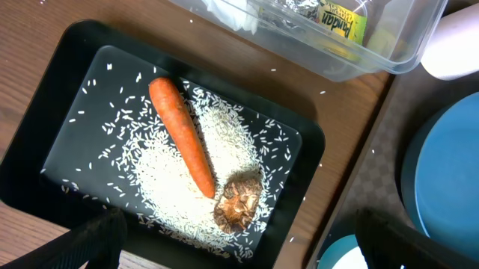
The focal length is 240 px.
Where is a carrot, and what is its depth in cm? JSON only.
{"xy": [168, 104], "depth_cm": 24.1}
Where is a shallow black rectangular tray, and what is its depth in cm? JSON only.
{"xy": [27, 194], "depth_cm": 24.3}
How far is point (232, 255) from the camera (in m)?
0.273
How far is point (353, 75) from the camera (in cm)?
24.4
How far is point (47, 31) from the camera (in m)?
0.259
